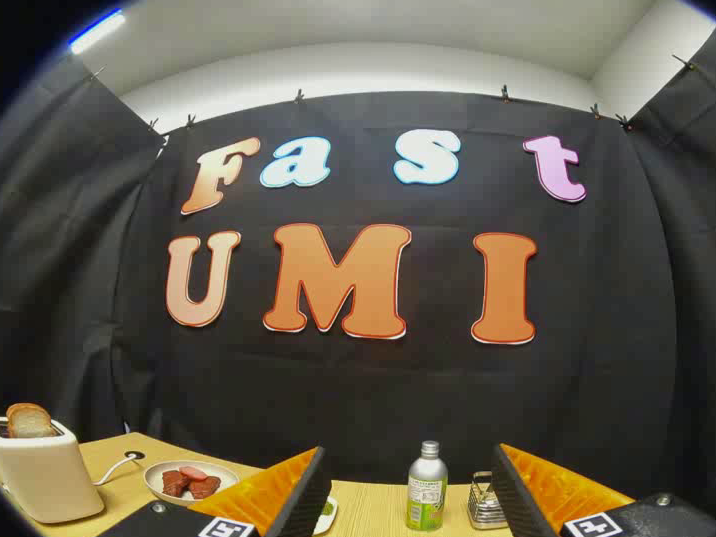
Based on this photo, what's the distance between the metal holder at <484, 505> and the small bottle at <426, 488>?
roughly 119 mm
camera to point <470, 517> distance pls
roughly 377 mm
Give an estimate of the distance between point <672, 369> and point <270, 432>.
roughly 1163 mm
